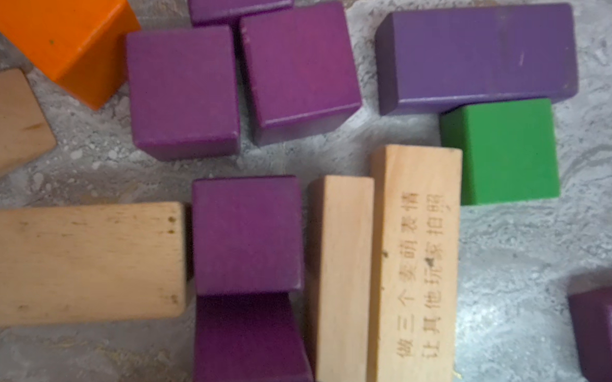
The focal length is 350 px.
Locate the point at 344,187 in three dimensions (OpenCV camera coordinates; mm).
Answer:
(10, -1, 103)

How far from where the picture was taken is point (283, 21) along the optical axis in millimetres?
97

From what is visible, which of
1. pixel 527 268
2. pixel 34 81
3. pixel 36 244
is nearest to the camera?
pixel 36 244

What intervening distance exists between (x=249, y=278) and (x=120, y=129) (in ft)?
0.23

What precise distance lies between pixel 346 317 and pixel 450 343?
3.9 centimetres

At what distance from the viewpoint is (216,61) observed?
3.68 inches

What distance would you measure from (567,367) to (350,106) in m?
0.12

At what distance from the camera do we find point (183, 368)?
0.376 feet

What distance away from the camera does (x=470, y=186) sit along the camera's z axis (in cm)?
12.2

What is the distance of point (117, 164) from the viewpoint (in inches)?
4.50

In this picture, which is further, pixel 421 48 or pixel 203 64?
pixel 421 48

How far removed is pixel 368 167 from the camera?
13.1cm

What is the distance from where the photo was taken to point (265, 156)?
4.89 inches

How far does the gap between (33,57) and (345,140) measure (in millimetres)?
98

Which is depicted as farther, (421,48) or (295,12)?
(421,48)

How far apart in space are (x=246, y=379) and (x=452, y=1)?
139mm

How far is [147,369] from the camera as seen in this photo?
11.2 centimetres

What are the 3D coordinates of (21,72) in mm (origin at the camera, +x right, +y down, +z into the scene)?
(-98, -38, 108)

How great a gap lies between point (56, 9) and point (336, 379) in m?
0.12

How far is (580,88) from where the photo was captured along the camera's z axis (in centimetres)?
14.7

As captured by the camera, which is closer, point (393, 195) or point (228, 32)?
point (228, 32)

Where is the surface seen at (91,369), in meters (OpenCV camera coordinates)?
(-0.074, 0.057, 0.109)

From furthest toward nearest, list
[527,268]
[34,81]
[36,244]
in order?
[527,268]
[34,81]
[36,244]
